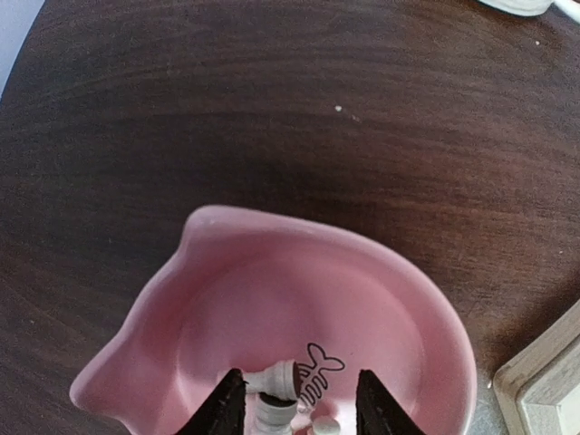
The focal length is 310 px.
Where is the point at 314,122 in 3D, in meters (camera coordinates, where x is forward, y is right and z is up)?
(0.132, 0.007, 0.047)

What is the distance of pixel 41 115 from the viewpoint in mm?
149

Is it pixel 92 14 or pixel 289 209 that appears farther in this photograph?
pixel 92 14

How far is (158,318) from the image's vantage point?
4.01 inches

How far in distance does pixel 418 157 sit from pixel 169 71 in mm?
135

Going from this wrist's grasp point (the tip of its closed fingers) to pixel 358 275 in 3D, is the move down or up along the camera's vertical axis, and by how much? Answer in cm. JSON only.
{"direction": "up", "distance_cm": 3.5}

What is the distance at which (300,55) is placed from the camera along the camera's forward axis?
0.445 ft

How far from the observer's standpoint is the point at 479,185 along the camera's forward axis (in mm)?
124

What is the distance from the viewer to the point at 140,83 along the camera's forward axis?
0.142m

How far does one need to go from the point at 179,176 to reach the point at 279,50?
80 mm

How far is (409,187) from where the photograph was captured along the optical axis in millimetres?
127

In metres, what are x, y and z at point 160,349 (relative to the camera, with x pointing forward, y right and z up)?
(0.110, -0.056, -0.050)

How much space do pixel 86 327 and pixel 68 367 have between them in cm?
3.6

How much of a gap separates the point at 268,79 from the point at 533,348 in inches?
7.32

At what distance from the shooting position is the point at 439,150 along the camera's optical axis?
0.416 feet

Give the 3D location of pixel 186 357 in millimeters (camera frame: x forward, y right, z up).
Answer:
(118, -49, -57)

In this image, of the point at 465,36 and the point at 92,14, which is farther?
the point at 92,14

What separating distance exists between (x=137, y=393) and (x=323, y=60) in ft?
0.548

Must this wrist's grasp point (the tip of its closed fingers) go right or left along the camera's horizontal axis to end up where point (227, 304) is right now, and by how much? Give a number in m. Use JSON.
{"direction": "left", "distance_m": 0.030}

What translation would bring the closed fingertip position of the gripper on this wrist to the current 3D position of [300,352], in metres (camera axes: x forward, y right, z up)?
(0.022, 0.000, 0.002)

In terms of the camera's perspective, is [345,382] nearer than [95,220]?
Yes

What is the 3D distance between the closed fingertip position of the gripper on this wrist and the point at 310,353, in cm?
2.2

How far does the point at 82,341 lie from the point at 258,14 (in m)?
0.206

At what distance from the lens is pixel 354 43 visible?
13.4 cm

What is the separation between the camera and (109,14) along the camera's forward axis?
0.496ft
